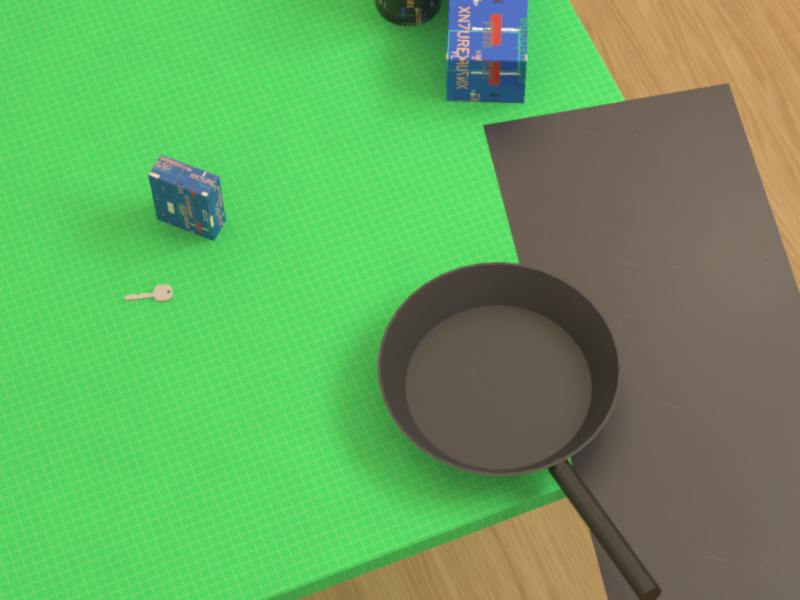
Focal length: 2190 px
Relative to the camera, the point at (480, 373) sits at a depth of 7.2 ft.
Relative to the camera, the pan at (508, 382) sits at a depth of 7.2 ft.
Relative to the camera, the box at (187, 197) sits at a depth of 7.3 ft.
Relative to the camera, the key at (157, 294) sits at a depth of 7.4 ft.
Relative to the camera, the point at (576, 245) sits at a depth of 7.5 ft.
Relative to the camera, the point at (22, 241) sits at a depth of 7.5 ft.
